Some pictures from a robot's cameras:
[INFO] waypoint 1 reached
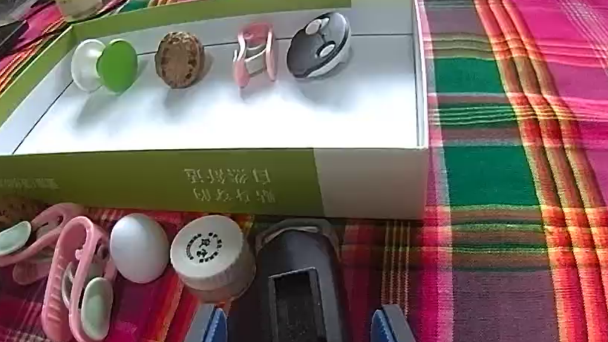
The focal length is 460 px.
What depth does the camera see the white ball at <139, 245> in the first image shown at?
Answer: I'd say 158 millimeters.
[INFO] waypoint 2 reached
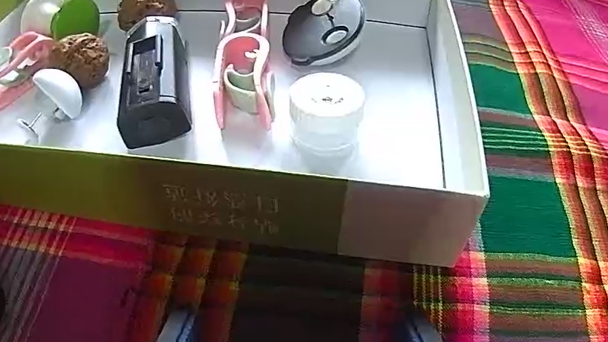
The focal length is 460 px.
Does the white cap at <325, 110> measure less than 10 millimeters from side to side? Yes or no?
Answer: no
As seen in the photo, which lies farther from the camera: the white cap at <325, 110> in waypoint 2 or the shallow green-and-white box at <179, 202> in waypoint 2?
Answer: The white cap is more distant.
